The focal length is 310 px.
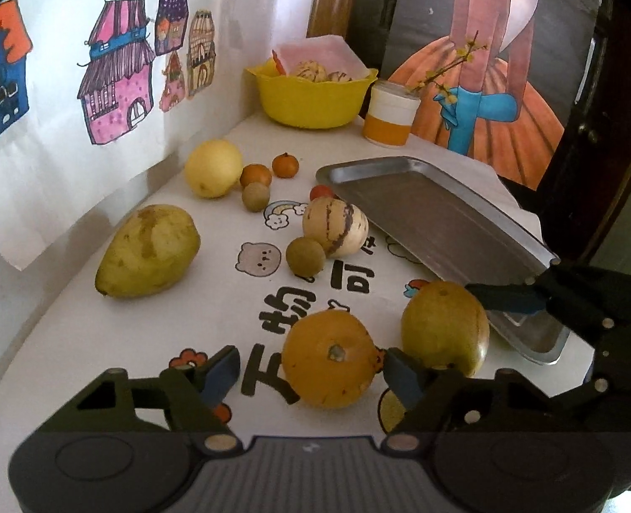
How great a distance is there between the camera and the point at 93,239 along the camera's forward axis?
0.658 ft

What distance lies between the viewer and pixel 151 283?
0.163m

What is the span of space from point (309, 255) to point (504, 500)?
0.611ft

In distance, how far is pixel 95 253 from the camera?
201mm

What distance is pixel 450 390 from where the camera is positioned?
79mm

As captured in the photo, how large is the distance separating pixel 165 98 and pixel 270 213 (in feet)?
0.483

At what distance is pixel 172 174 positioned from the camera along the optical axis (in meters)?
0.306

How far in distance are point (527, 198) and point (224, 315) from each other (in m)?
1.031

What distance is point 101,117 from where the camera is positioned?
165 mm

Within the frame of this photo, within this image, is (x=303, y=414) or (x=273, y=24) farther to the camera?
(x=273, y=24)

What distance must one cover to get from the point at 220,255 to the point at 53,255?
0.420 ft

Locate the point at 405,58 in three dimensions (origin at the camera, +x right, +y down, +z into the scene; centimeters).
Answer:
(23.4, -52.1, 66.5)

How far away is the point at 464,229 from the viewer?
319 millimetres

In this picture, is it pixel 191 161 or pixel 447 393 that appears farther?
pixel 191 161

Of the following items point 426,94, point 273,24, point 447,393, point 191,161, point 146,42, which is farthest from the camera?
point 426,94

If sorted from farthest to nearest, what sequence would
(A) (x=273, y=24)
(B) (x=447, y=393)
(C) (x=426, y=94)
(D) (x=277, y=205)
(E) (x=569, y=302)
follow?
(C) (x=426, y=94), (A) (x=273, y=24), (D) (x=277, y=205), (E) (x=569, y=302), (B) (x=447, y=393)

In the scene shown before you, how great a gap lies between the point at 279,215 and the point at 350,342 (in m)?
0.166

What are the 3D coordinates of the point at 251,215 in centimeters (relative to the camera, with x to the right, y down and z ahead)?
(-5.6, -3.7, 26.9)

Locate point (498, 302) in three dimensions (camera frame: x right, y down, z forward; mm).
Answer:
(111, 26, 164)

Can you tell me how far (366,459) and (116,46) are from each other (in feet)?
0.848

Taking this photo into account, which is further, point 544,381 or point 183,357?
point 544,381

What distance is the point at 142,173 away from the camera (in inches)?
9.83

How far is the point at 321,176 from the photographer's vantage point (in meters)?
0.325
